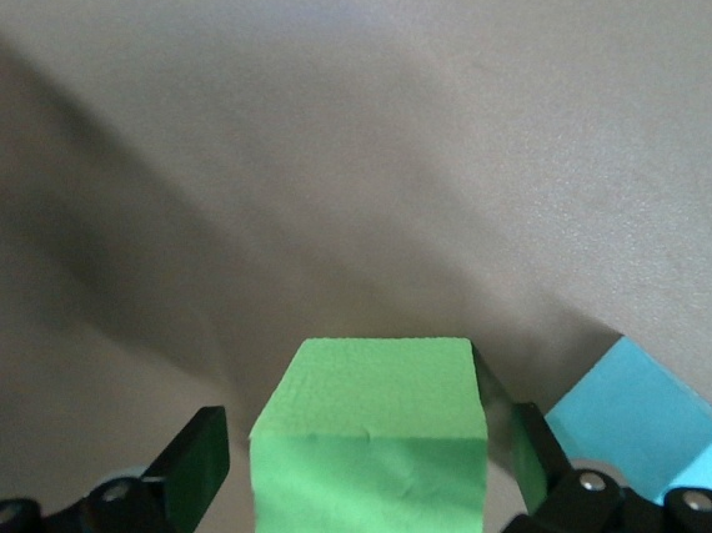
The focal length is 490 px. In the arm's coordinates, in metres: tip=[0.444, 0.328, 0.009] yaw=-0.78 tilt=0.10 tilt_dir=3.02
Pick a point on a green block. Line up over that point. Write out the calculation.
Green block: pixel (367, 438)
Spot straight below the gripper: (370, 411)
Gap right in the image ~ 0.005 m
Gap up in the image ~ 0.018 m, ignoring height (the point only appears below the landing spot because of the viewpoint)
Image right, in the arm's axes = (cos(yaw), sin(yaw)) = (cos(-0.78), sin(-0.78)) = (0.711, -0.703)
Image up, in the arm's axes = (-sin(yaw), cos(yaw)) = (0.703, 0.711)
Move = gap right * image right + gap up * image up = 0.005 * (0.711, -0.703) + 0.018 * (0.703, 0.711) = (0.016, 0.009) m
Target = tip + move = (0.444, 0.328) + (0.016, 0.009) = (0.460, 0.337) m
Distance to move = sqrt(0.016**2 + 0.009**2) = 0.018 m
Lined up to begin with (within 0.02 m)? 0.018 < 0.02, so yes
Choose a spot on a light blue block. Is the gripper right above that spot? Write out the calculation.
Light blue block: pixel (631, 417)
Spot straight below the gripper: (370, 411)
Gap right in the image ~ 0.078 m
Gap up in the image ~ 0.011 m
Image right, in the arm's axes = (cos(yaw), sin(yaw)) = (cos(-0.78), sin(-0.78)) = (0.711, -0.703)
Image up, in the arm's axes = (-sin(yaw), cos(yaw)) = (0.703, 0.711)
Move = gap right * image right + gap up * image up = 0.078 * (0.711, -0.703) + 0.011 * (0.703, 0.711) = (0.063, -0.047) m
Target = tip + move = (0.444, 0.328) + (0.063, -0.047) = (0.507, 0.281) m
Distance to move = sqrt(0.063**2 + (-0.047)**2) = 0.079 m
Lined up (within 0.02 m)? 0.079 >= 0.02, so no
